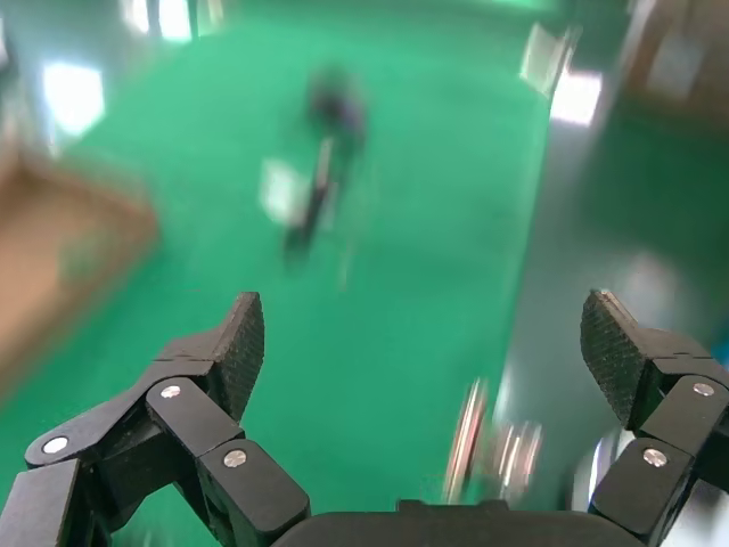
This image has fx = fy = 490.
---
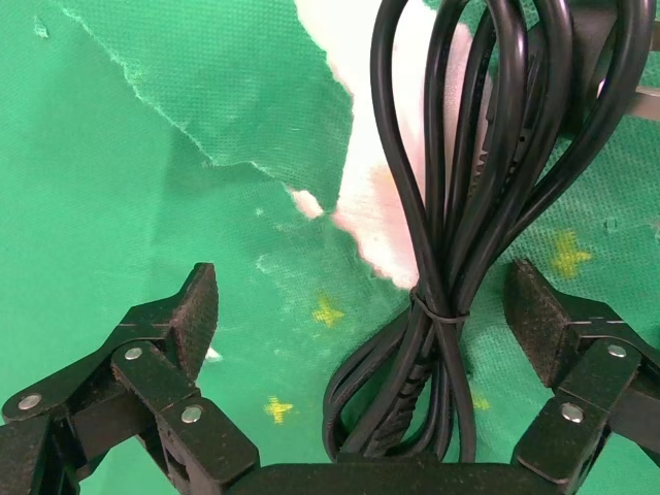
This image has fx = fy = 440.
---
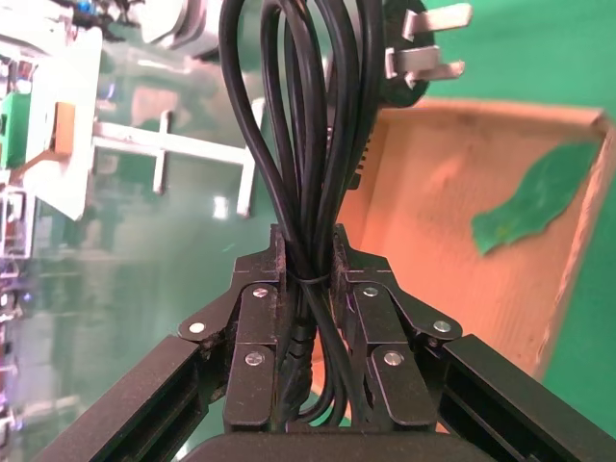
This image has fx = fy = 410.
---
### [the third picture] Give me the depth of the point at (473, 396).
97 millimeters

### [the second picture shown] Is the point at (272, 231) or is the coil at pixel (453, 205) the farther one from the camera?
the point at (272, 231)

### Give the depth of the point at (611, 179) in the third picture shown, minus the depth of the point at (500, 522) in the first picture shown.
206 millimeters

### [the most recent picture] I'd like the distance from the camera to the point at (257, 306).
110 millimeters

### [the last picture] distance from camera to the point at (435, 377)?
105 millimeters

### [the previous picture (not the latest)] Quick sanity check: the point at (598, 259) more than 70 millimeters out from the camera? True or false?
true

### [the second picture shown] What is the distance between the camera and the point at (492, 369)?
168 millimeters

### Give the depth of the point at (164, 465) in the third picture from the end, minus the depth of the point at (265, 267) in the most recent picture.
-28 millimeters

